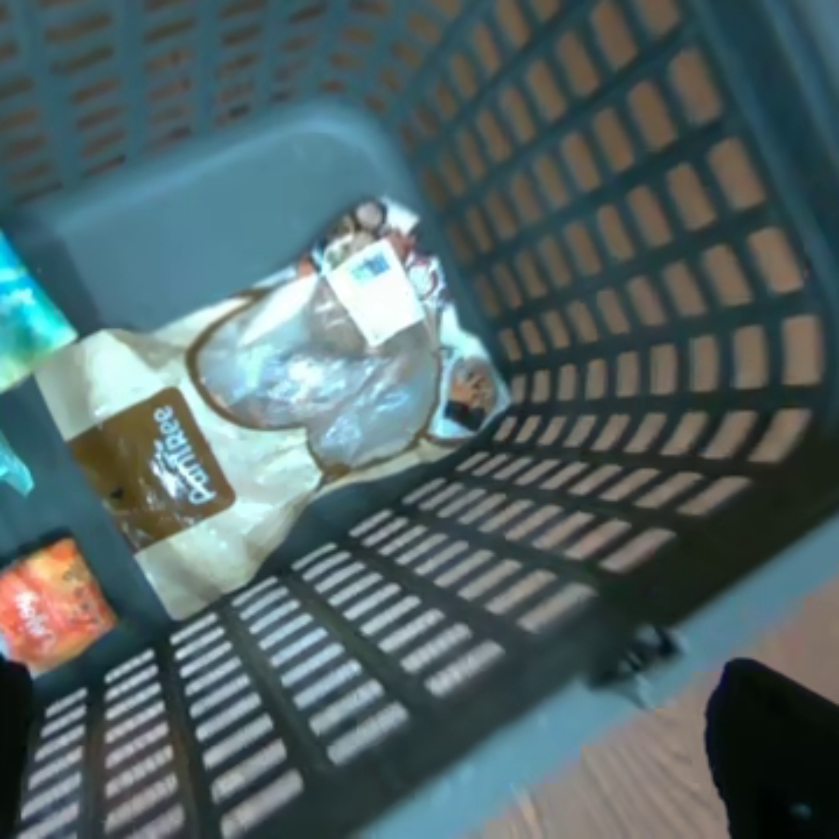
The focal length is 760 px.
> Which side is the brown-and-cream pouch on compared to the orange packet in the image, right or left?
right
> Which vertical direction in the image is the brown-and-cream pouch from the orange packet? Answer up or down.
up
> Would the fingertips overshoot the orange packet if the gripper advanced 50 centimeters? Return a boolean.
True
